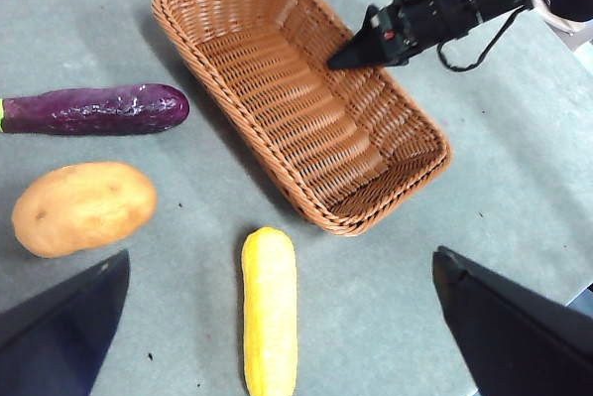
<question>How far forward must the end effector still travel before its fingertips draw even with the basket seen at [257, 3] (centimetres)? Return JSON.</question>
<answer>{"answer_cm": 44.2}</answer>
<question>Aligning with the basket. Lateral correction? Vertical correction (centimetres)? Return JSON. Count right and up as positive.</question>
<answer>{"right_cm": -3.0, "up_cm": 7.2}</answer>
